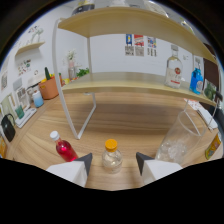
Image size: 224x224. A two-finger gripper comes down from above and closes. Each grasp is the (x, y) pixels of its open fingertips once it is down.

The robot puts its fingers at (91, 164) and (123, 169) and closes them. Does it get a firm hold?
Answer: No

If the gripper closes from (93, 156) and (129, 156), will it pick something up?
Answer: Yes

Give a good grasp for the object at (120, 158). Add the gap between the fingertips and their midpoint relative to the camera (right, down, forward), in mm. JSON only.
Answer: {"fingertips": [[96, 152], [126, 158]], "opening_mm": 52, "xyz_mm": [-2, 72, 133]}

